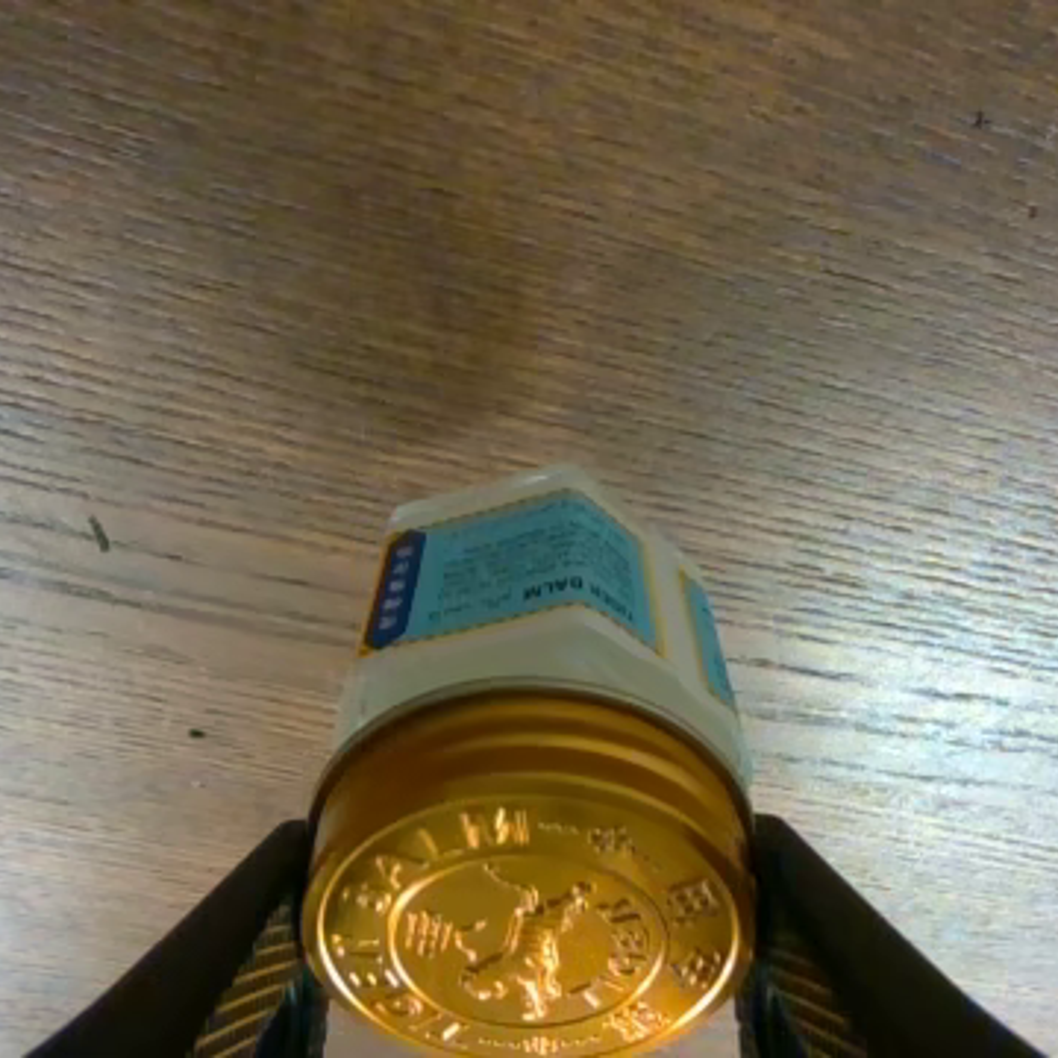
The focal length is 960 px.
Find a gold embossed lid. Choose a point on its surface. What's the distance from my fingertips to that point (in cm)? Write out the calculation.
Where the fingertips would meet: at (532, 869), depth ~ 9.5 cm
Gold embossed lid: at (527, 906), depth ~ 7.9 cm
Forward = object depth - fingertip depth = 7.9 - 9.5 = -1.6 cm
Right of the fingertips ~ 0.0 cm
Down from the fingertips ~ -0.3 cm
Total distance = sqrt(forward**2 + right**2 + down**2) = sqrt((-1.6)**2 + 0.0**2 + (-0.3)**2) = 1.6 cm
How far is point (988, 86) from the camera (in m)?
0.12
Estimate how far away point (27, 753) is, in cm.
17.6
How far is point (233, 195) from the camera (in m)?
0.12
